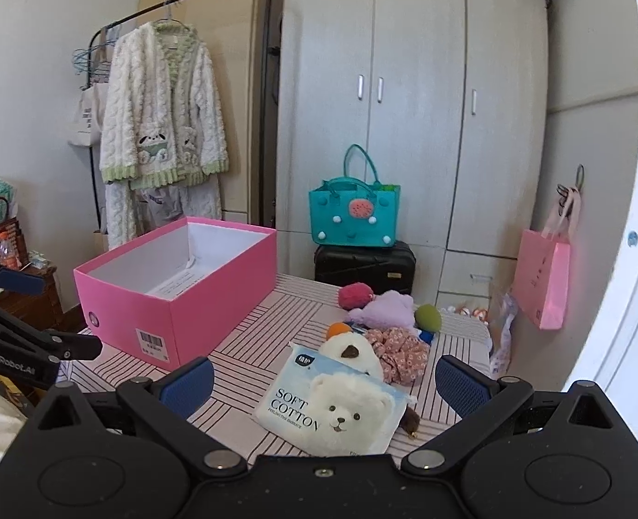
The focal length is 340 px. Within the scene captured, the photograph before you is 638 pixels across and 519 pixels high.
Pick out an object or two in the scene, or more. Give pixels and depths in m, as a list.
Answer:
- fleecy robe [162, 113]: 1.074 m
- red pompom [355, 295]: 0.560 m
- pink paper bag [544, 280]: 0.875 m
- lilac plush [387, 308]: 0.494 m
- tissue pack [331, 413]: 0.310 m
- green ball [427, 317]: 0.505 m

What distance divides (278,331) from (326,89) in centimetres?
102.4

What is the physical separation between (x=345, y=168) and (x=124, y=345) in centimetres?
106.0

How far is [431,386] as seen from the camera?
0.40 metres

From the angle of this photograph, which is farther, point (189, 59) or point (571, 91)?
point (189, 59)

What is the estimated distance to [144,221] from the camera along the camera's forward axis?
1718 millimetres

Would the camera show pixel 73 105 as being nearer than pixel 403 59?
No

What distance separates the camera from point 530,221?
1.20 meters

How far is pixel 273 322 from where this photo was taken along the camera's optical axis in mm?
524

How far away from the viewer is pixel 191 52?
3.711 feet

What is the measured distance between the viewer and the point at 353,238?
47.18 inches

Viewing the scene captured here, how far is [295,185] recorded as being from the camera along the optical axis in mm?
1354

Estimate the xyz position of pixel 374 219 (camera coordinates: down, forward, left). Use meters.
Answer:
(-0.136, 1.161, -0.186)

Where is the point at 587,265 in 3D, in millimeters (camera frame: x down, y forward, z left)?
(2, 727, -724)

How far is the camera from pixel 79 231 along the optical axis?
143.6 cm

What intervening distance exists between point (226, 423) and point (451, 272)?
1.22 metres

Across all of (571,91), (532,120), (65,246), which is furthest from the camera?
(65,246)

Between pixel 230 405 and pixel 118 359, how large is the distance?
185mm
